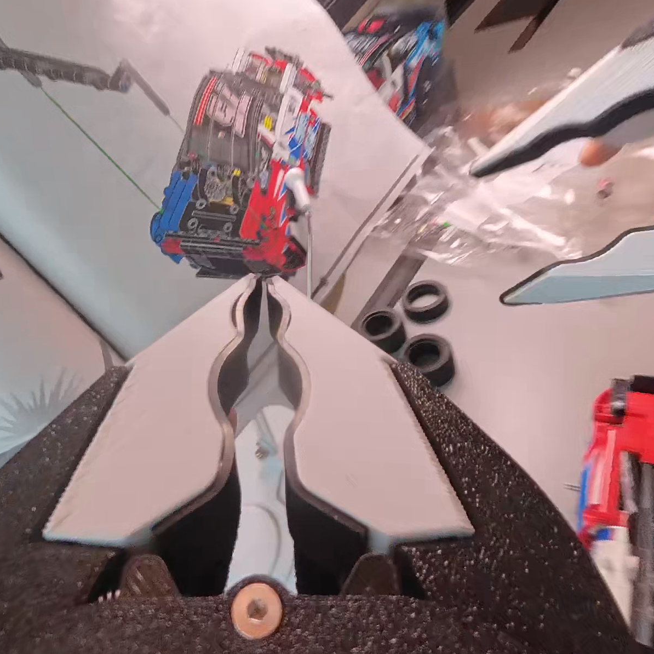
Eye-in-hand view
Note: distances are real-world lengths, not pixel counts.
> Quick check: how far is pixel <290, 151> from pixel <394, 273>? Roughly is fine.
10 inches
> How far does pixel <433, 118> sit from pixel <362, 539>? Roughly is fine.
21 inches
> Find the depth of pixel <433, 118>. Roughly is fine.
20 inches
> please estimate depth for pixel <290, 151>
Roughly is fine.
10 inches
